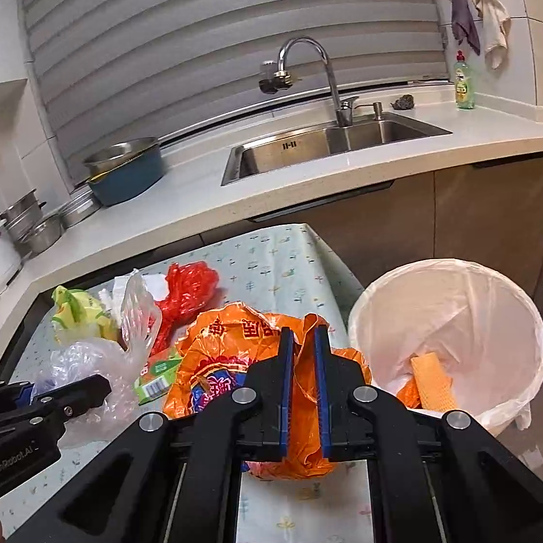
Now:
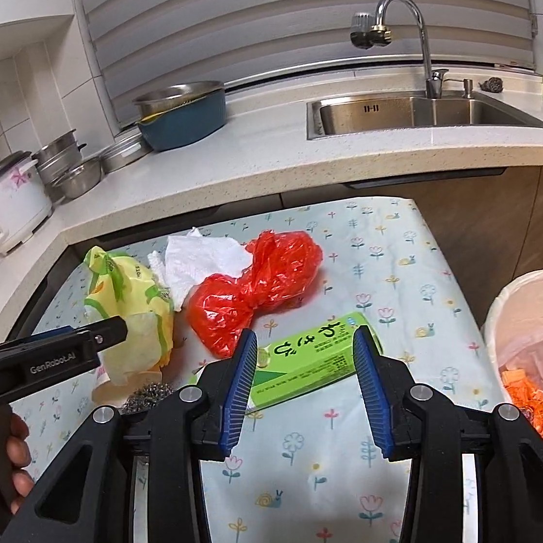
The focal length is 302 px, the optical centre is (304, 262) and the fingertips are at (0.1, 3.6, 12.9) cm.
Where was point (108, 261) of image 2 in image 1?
[68, 295]
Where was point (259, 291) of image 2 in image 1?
[172, 307]
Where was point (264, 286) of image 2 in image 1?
[175, 303]
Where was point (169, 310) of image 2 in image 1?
[110, 324]
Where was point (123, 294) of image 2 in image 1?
[79, 318]
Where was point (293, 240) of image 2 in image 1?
[192, 268]
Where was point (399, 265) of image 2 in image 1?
[281, 277]
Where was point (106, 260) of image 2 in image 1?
[67, 294]
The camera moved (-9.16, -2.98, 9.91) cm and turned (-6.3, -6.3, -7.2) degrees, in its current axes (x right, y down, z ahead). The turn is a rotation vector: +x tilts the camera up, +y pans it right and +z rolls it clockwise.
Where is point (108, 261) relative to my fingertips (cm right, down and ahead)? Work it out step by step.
Same point in image 1: (68, 295)
Lens distortion: large, but it mostly cancels out here
With the camera's turn undone = (68, 295) rotated by (6.3, 6.3, 7.2) degrees = (117, 235)
Parallax in y = 235 - 261 = -26 px
Pixels from centre = 235 - 262 = -27 px
Depth = (focal length · move down - pixels from centre · move ahead) / parallax = (302 · (-2.98) - (-27) · 9.91) / (-26) = (-899.96 - (-267.57)) / (-26) = -632.39 / (-26) = 24.3 cm
Right of the camera ≈ -18.7 cm
Down from the camera ≈ -0.2 cm
From the fingertips = (right, down, depth) - fingertips = (-18.7, -0.2, 24.3) - (0.1, 3.6, 12.9) = (-18.8, -3.8, 11.4) cm
Is that point where the fingertips would close? no
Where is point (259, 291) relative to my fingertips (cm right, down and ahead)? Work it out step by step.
Same point in image 1: (172, 307)
Lens distortion: too large to triangulate
Estimated depth ≈ 28.8 cm
Right of the camera = (x - centre x) · depth / focal length = (259 - 304) · 28.8 / 302 = -4.3 cm
Down from the camera = (y - centre y) · depth / focal length = (291 - 262) · 28.8 / 302 = 2.8 cm
From the fingertips = (right, down, depth) - fingertips = (-4.3, 2.8, 28.8) - (0.1, 3.6, 12.9) = (-4.4, -0.8, 15.9) cm
Is that point where the fingertips would close? no
